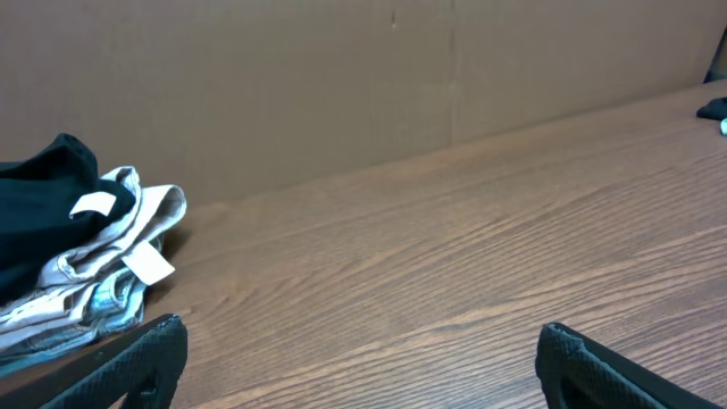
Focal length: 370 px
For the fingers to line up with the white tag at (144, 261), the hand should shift 23.7 centimeters to the left.
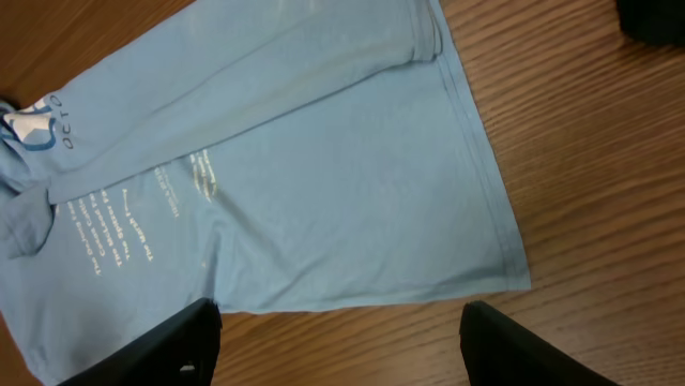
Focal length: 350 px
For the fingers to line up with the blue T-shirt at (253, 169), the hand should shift 8.4 centimeters to the left.
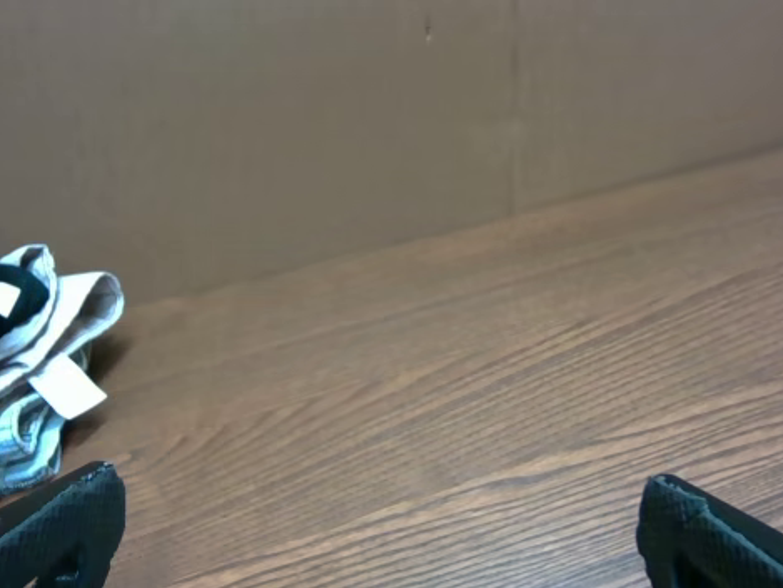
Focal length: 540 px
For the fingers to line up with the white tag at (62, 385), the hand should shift 23.7 centimeters to the left.
